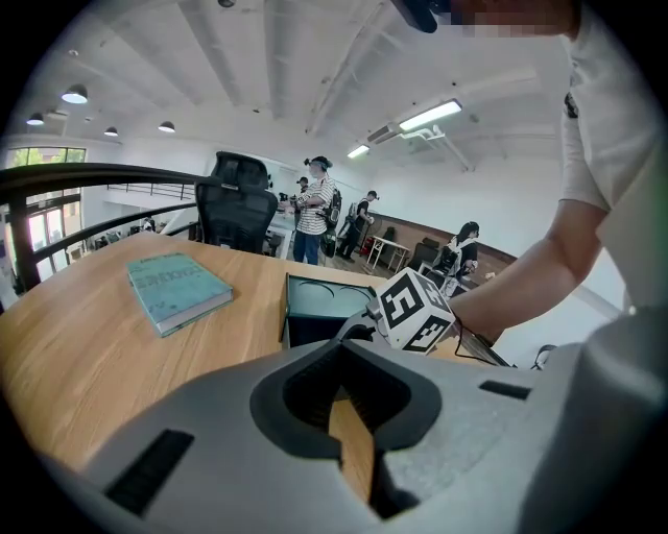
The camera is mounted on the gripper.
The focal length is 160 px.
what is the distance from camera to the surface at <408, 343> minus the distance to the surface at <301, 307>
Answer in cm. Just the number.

-13

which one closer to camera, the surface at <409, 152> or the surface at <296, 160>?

surface at <409, 152>

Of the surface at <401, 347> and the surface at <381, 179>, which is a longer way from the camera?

surface at <381, 179>

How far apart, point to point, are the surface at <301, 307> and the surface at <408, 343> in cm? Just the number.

19

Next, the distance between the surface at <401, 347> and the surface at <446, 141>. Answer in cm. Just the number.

326

